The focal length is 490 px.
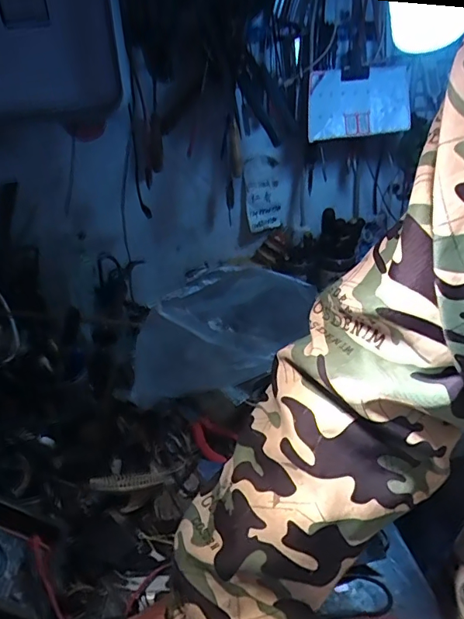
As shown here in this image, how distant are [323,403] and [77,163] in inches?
25.95

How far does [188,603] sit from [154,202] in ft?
2.274

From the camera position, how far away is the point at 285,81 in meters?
0.891

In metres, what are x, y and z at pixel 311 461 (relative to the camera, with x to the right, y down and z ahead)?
(0.057, 0.109, 0.351)

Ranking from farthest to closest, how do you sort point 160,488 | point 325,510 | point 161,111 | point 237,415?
point 161,111 → point 237,415 → point 160,488 → point 325,510

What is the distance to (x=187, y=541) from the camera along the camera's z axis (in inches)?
15.24

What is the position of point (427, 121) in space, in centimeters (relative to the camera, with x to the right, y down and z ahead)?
(40.1, -38.6, 100.8)

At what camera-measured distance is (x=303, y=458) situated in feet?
1.162

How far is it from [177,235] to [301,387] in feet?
2.126

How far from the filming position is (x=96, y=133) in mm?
886

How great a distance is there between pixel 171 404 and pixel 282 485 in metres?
0.331

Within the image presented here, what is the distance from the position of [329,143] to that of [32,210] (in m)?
0.569

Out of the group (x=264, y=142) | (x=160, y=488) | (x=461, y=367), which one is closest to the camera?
(x=461, y=367)

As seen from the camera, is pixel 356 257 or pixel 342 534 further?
pixel 356 257

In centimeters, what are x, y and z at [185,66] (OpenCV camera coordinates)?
(-7.6, -40.2, 81.2)

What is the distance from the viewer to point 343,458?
0.353 m

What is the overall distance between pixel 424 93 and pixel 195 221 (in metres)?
0.511

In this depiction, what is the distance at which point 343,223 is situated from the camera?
100.8 centimetres

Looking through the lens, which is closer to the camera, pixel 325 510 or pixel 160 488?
pixel 325 510

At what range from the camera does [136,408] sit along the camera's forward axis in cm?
68.1

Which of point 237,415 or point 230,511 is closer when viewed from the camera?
point 230,511

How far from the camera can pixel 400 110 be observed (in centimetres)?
90.9

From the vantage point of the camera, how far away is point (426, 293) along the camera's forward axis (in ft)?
0.987
